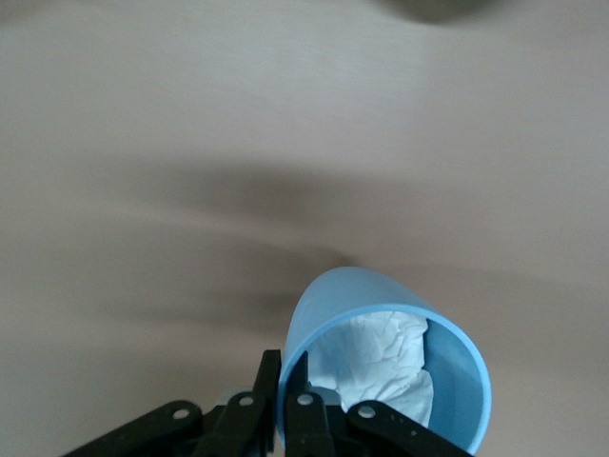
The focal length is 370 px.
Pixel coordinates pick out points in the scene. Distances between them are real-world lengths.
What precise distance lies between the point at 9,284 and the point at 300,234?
213 mm

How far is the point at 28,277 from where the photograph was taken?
26.3cm

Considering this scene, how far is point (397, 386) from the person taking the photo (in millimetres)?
181

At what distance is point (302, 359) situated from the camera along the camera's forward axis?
0.150m

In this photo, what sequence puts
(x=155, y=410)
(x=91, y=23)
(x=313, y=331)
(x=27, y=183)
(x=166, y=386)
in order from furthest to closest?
1. (x=166, y=386)
2. (x=27, y=183)
3. (x=91, y=23)
4. (x=313, y=331)
5. (x=155, y=410)

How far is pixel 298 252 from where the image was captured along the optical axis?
0.262m

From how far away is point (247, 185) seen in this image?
24.7 cm

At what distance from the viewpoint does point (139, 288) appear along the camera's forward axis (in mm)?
267

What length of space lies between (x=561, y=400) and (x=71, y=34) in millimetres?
448

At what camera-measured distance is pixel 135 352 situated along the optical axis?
283 millimetres

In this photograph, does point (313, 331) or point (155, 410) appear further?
point (313, 331)

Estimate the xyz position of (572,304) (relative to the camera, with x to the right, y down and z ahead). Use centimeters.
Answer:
(20.3, 5.5, 28.0)

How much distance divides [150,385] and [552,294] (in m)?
0.320

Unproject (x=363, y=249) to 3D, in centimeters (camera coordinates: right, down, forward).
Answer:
(4.0, 1.2, 26.3)

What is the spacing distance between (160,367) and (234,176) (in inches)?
6.46

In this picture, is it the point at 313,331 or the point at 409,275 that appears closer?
the point at 313,331

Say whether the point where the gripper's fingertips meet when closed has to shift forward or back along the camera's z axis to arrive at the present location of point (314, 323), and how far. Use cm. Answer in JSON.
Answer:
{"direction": "back", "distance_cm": 2.4}

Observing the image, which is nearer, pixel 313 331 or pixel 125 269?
pixel 313 331

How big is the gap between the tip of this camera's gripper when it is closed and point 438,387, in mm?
74

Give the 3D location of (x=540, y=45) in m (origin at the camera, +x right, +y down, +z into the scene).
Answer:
(0.145, -0.116, 0.226)

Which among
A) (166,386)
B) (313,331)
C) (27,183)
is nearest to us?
(313,331)

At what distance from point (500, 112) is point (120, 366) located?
0.331m

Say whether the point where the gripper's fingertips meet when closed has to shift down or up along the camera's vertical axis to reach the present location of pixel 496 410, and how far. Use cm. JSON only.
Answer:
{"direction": "down", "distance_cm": 8.8}

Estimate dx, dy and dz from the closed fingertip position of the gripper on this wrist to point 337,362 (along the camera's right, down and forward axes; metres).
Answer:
(0.026, 0.004, 0.023)

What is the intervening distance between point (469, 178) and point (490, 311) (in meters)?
0.106

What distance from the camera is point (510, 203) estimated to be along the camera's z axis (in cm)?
25.6

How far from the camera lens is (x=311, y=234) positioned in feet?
0.848
